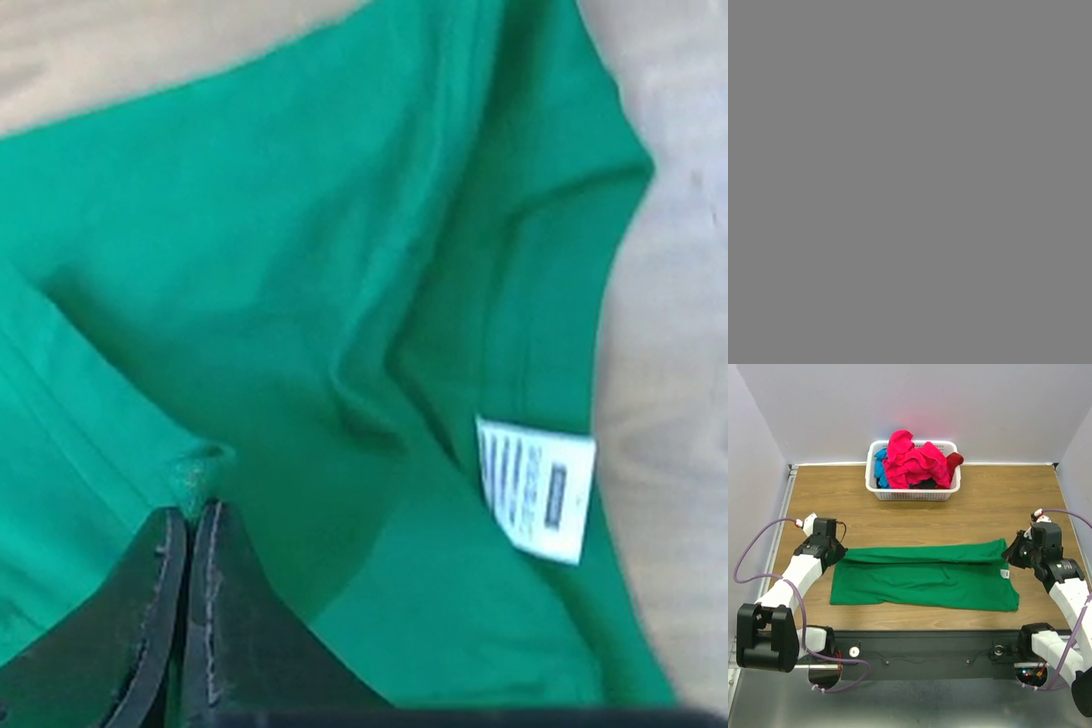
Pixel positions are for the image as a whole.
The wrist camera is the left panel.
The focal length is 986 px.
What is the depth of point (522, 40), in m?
0.237
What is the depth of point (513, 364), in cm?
25.2
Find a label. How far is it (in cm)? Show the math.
Location: (535, 485)
Endpoints: (522, 550), (538, 431)
Span in pixels = √((538 − 522)² + (550 − 431)²) = 120 px
Actual span ≈ 3.1 cm
Distance from the camera = focal length × actual span ÷ span in pixels = 986 × 3.1 ÷ 120 = 25.5 cm
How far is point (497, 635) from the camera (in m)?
0.256
